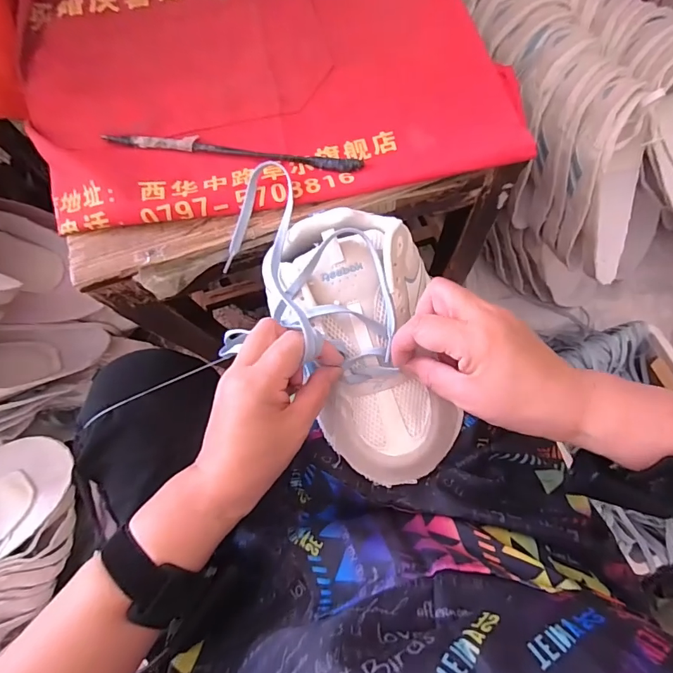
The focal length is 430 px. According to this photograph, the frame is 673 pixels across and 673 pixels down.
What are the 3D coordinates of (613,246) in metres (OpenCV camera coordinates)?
(0.418, -0.135, 0.617)

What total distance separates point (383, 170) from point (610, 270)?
1.374 ft

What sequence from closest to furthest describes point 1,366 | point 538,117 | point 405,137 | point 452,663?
point 452,663 → point 405,137 → point 538,117 → point 1,366

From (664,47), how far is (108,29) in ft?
2.168

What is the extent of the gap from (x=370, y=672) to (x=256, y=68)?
1.553 ft

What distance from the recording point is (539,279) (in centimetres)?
71.5

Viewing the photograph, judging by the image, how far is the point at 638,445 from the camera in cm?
24.5

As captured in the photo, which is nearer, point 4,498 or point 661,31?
point 661,31

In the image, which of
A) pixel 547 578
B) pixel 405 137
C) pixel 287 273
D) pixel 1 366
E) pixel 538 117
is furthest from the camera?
pixel 1 366

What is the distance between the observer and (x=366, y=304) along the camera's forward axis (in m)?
0.337

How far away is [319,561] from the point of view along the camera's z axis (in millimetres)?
303

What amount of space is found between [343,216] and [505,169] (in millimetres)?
182

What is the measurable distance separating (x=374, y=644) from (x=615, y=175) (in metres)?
0.654

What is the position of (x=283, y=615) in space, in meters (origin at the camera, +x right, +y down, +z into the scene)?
(-0.036, 0.191, 0.292)

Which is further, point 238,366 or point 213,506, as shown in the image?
point 238,366

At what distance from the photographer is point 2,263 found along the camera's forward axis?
66.7 centimetres

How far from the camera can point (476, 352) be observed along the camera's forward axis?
0.268 m

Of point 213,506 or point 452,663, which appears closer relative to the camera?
point 452,663

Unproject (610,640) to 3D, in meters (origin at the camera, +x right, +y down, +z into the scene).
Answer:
(0.118, 0.130, 0.173)

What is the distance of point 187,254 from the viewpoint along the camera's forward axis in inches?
15.16

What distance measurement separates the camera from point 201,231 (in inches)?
15.35

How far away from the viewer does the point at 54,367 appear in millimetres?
666

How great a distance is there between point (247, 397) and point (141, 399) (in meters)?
0.138
